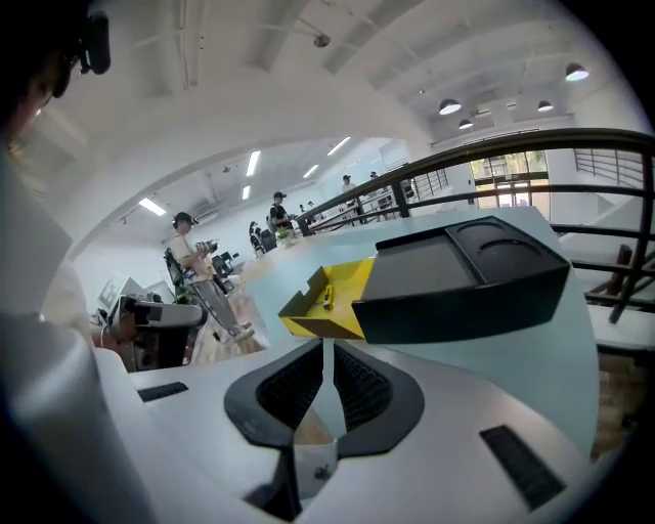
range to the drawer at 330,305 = 31.8 cm
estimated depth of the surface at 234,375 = 23.7 cm
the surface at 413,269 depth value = 19.9 cm
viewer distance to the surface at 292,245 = 160.7 cm
